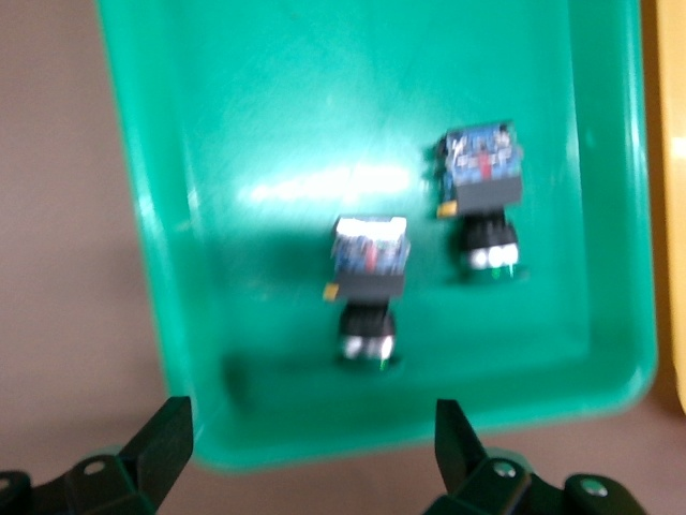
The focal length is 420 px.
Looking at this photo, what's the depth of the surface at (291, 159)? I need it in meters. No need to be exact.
0.22 m

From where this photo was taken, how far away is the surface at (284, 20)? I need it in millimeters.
213 mm

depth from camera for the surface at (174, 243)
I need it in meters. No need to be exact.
0.20 m

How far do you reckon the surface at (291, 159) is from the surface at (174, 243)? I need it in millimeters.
73 mm

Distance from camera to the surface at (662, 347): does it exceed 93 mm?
yes

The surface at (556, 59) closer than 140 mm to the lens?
no

